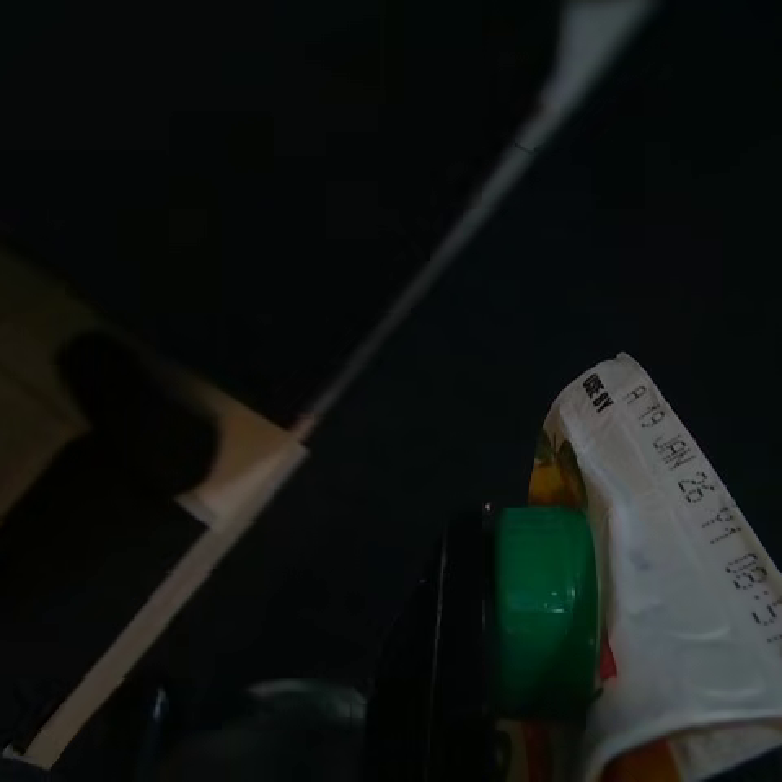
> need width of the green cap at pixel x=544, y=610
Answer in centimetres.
1.3 centimetres.
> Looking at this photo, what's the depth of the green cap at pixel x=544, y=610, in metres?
0.079 metres.
